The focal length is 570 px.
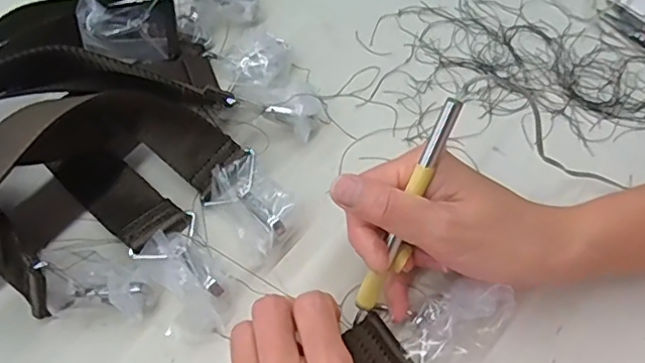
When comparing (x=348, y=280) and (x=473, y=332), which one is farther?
(x=348, y=280)

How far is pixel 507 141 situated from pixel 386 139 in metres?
0.08

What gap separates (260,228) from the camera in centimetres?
34.6

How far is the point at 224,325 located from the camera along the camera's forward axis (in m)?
0.33

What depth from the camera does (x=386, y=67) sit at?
0.42 m

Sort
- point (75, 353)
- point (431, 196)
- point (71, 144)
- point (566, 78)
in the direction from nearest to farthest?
point (431, 196) → point (75, 353) → point (71, 144) → point (566, 78)

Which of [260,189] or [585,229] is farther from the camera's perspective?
[260,189]

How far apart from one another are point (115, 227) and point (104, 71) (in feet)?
0.32

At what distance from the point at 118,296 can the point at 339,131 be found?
6.96 inches

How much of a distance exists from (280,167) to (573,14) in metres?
0.26

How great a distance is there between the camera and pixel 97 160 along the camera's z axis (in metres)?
0.38

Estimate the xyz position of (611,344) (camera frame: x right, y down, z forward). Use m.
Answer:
(0.162, 0.091, 0.319)

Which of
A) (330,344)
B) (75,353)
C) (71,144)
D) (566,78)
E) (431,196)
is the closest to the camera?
(330,344)

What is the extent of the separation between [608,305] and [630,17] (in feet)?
0.76

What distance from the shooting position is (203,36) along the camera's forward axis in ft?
1.42

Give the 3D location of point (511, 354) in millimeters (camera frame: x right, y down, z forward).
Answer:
(105, 96, 317)

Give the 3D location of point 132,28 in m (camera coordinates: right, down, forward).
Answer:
(-0.133, -0.107, 0.399)

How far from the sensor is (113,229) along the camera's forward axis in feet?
1.17

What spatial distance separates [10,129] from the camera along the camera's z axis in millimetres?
330

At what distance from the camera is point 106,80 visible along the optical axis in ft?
1.19

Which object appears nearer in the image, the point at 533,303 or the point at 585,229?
the point at 585,229

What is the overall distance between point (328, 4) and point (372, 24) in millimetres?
40

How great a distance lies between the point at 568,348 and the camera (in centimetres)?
31.7
